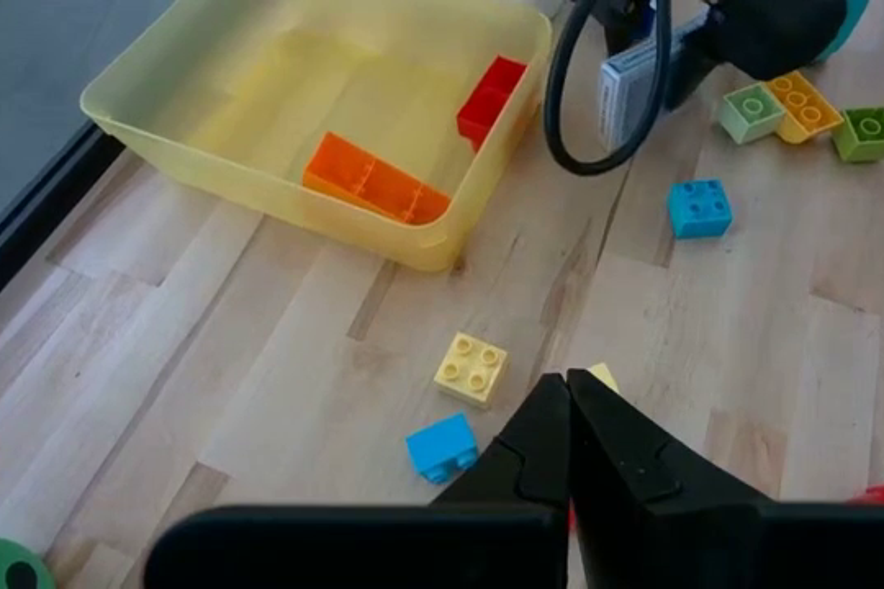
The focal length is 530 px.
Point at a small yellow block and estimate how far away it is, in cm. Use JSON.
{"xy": [470, 370], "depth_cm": 29.4}
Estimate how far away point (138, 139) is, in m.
0.321
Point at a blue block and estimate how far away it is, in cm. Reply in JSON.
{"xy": [441, 447], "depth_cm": 26.4}
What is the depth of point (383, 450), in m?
0.295
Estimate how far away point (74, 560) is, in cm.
27.4
